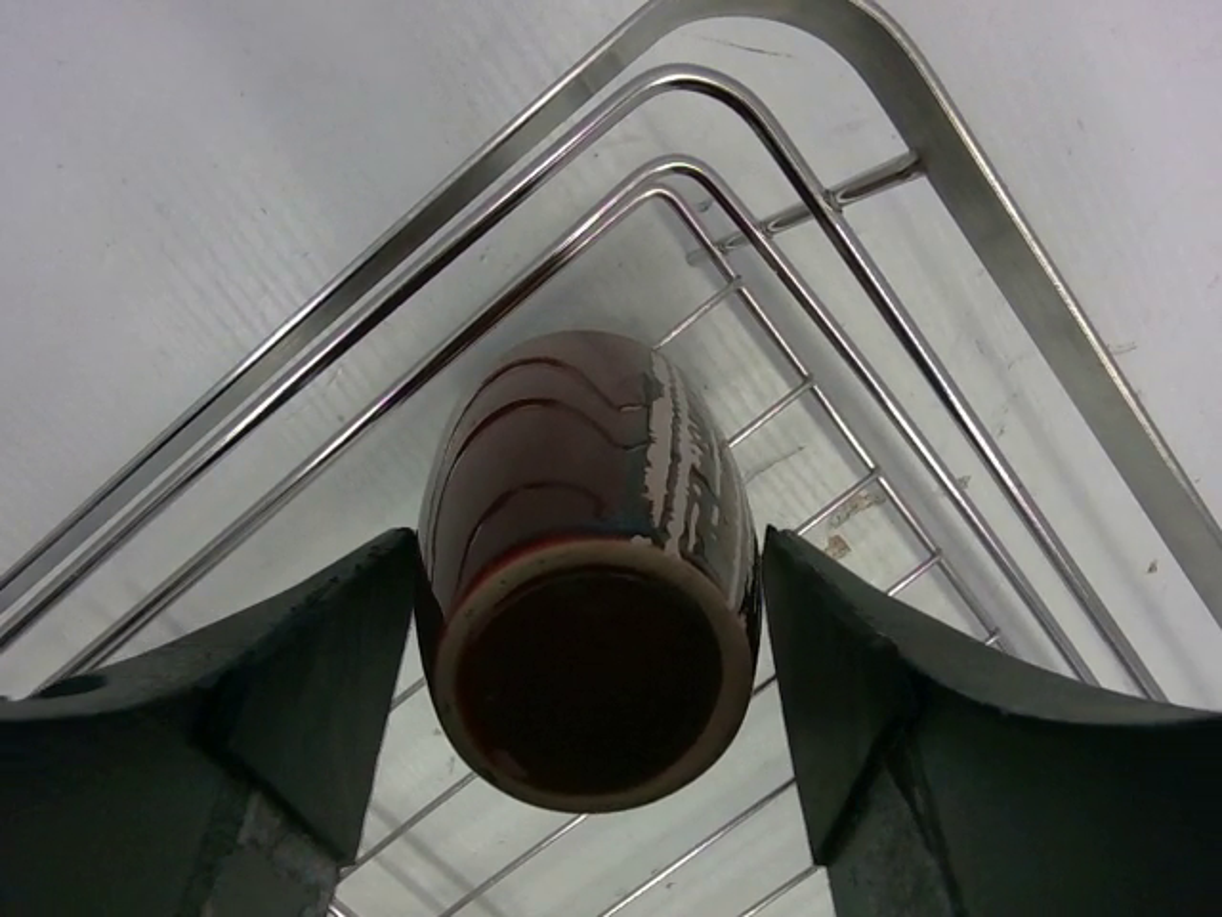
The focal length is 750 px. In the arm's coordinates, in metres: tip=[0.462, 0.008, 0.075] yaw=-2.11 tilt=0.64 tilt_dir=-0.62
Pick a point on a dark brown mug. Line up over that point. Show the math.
Dark brown mug: pixel (587, 535)
Going straight down, the gripper lands at: (581, 587)
Gap right in the picture ≈ 0.000 m
Gap up in the picture ≈ 0.027 m
Picture right, in the arm's axes = (cos(yaw), sin(yaw)) = (cos(-2.11), sin(-2.11)) = (-0.513, -0.858)
Picture up, in the arm's axes = (-sin(yaw), cos(yaw)) = (0.858, -0.513)
Move = gap right × picture right + gap up × picture up = 0.000 × (-0.513, -0.858) + 0.027 × (0.858, -0.513) = (0.023, -0.014) m
Goal = tip + move = (0.462, 0.008) + (0.023, -0.014) = (0.485, -0.006) m
Length of the move = √(0.023² + (-0.014)²) = 0.027 m
Lined up already (within 0.02 m)? 0.027 ≥ 0.02, so no
